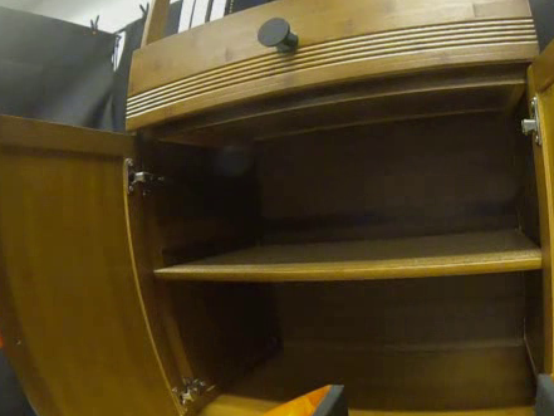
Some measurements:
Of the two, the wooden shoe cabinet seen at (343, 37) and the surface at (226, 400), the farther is the surface at (226, 400).
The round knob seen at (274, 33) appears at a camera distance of 45.7 centimeters.
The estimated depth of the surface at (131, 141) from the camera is 62.8 centimeters.
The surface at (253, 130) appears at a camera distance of 66.3 centimeters.
